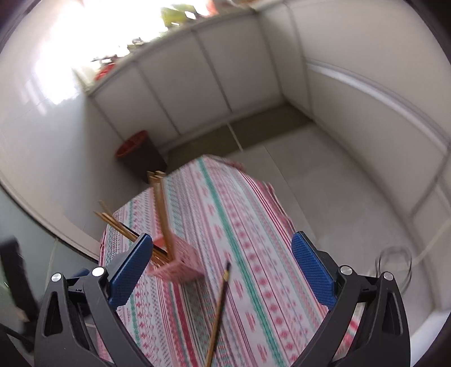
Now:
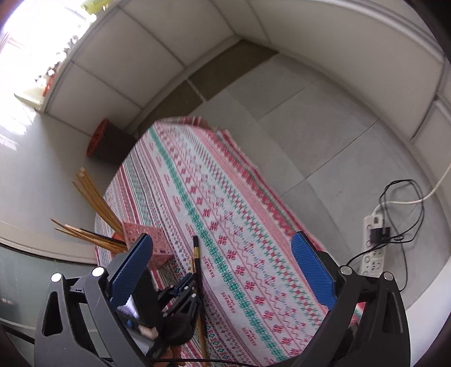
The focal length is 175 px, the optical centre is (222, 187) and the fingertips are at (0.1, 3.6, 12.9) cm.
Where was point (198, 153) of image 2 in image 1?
[246, 195]
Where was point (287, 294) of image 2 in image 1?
[303, 316]
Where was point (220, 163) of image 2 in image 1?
[265, 209]
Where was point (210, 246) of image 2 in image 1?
[244, 273]
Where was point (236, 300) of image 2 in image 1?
[258, 320]
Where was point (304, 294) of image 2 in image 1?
[317, 316]
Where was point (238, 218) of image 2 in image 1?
[275, 255]
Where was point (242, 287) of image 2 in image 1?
[266, 309]
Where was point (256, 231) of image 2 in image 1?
[289, 267]
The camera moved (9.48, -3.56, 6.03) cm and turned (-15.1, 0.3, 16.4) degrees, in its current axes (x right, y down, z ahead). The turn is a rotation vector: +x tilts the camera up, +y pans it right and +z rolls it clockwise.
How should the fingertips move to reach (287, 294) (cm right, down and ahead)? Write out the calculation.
Same point in image 1: (303, 316)
Lens distortion: too large to triangulate
Depth ≈ 19.3 cm
Right of the camera ≈ 8.8 cm
Down from the camera ≈ 14.7 cm
Offset = (right, down, depth) − fingertips = (8.8, 14.7, 19.3) − (0.1, 3.6, 12.9) = (8.7, 11.1, 6.4) cm
Is that point where the fingertips would close? no
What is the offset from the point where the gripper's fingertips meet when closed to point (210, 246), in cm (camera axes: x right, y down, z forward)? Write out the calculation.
Same point in image 1: (244, 273)
Lens distortion: too large to triangulate
Depth ≈ 27.7 cm
Right of the camera ≈ -2.0 cm
Down from the camera ≈ 9.9 cm
Offset = (right, down, depth) − fingertips = (-2.0, 9.9, 27.7) − (0.1, 3.6, 12.9) = (-2.1, 6.3, 14.8) cm
Is that point where the fingertips would close? no
